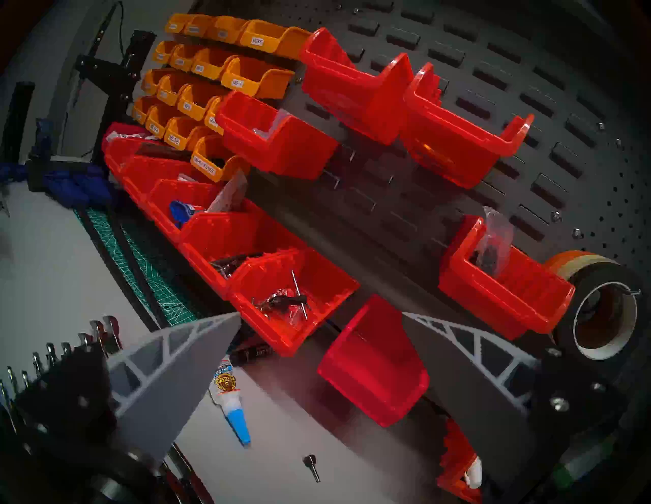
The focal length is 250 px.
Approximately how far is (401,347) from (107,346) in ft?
1.214

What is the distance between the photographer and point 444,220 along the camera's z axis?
1.117 ft

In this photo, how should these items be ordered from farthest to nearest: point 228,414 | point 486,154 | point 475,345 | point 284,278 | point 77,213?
point 77,213
point 284,278
point 228,414
point 486,154
point 475,345

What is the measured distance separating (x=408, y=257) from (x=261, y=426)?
0.989 feet

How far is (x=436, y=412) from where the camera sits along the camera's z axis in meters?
0.423

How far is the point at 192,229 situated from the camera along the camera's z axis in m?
0.312

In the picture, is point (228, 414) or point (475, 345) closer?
point (475, 345)

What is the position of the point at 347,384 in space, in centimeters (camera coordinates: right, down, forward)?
(2.9, 14.7, 26.0)

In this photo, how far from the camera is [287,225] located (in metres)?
0.467

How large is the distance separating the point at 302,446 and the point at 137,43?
785 millimetres

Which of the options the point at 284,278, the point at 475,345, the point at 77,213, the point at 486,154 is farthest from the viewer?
the point at 77,213

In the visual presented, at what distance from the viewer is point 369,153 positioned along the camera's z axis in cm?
37.6

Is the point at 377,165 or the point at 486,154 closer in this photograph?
the point at 486,154

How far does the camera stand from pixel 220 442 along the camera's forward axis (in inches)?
9.21

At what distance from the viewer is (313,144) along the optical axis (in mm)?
332

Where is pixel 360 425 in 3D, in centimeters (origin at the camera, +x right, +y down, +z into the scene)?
(5.8, 26.1, 34.0)

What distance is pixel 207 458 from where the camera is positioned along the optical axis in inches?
8.39

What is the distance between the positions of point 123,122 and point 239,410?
63.0cm

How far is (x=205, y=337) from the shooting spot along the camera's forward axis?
3.07 inches

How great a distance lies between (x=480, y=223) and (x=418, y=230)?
164mm

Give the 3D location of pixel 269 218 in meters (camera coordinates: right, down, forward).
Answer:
(-0.090, -0.055, 0.429)

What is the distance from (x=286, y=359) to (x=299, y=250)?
178 millimetres
